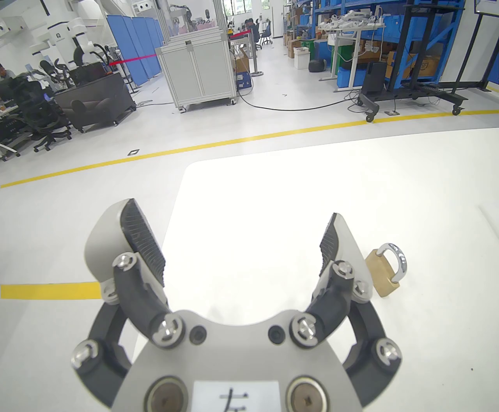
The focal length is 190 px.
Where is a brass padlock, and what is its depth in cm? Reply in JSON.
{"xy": [385, 279], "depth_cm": 19.5}
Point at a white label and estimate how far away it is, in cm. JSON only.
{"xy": [210, 395], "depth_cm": 4.6}
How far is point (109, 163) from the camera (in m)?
2.037
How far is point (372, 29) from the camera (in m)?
2.020
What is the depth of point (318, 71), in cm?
357.2
